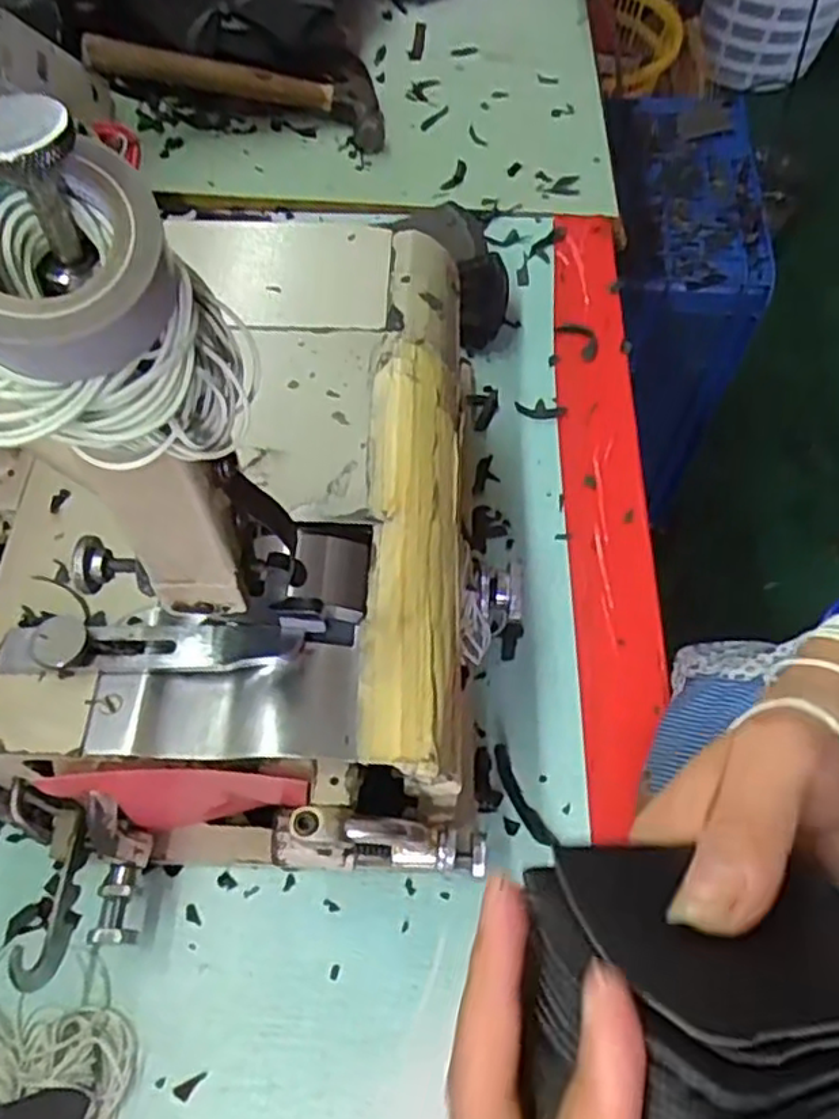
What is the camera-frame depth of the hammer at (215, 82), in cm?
74.4
